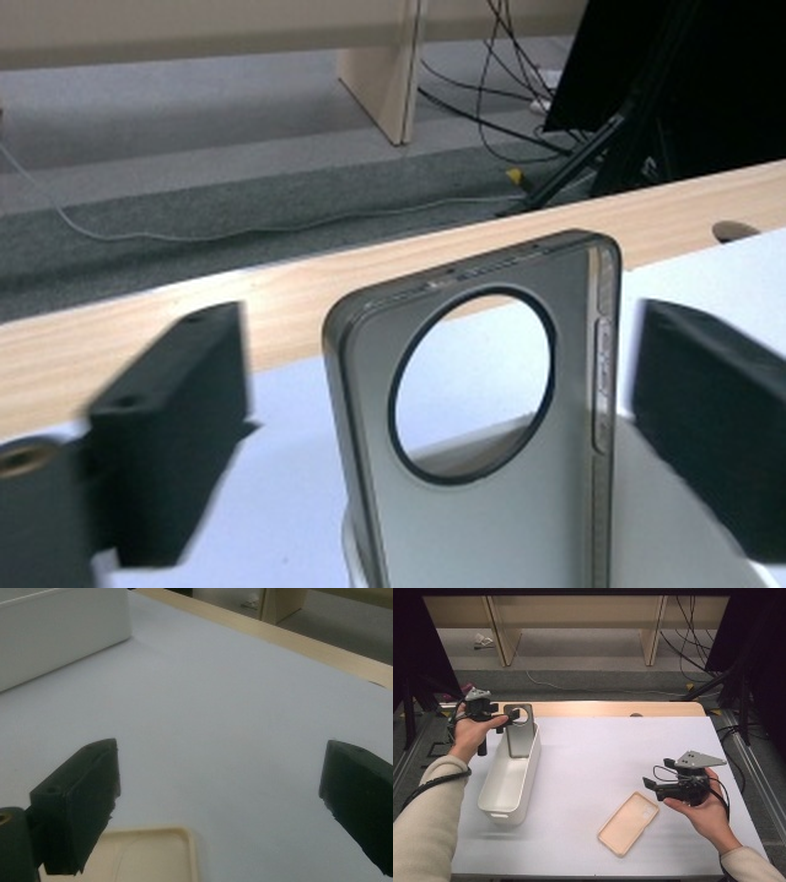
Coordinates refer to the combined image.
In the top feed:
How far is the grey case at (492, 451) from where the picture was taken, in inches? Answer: 5.8
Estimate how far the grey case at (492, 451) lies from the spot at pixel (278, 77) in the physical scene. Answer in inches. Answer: 85.9
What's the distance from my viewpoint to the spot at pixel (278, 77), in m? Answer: 2.081
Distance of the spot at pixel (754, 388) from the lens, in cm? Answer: 6.9
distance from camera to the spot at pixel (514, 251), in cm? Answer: 12.9
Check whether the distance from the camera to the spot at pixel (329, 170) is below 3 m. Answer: Yes
